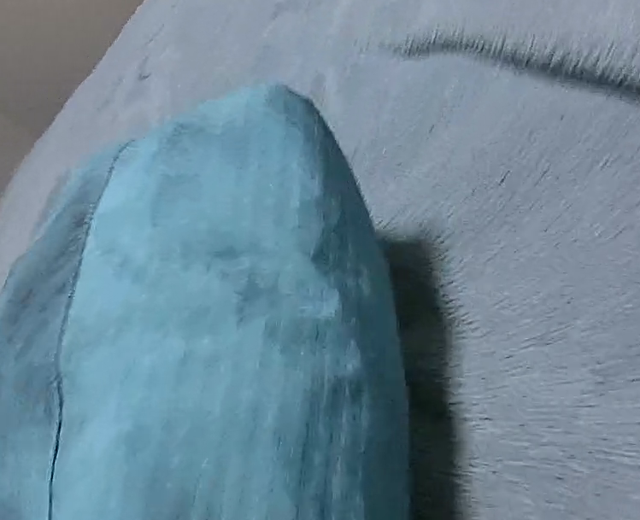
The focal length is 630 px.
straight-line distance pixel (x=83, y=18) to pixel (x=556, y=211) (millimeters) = 2477
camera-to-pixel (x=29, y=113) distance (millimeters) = 2556
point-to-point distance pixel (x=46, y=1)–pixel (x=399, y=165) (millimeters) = 2428
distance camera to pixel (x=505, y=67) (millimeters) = 187
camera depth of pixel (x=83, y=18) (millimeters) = 2250
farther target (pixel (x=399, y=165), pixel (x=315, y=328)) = pixel (x=399, y=165)
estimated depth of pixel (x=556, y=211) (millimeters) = 152
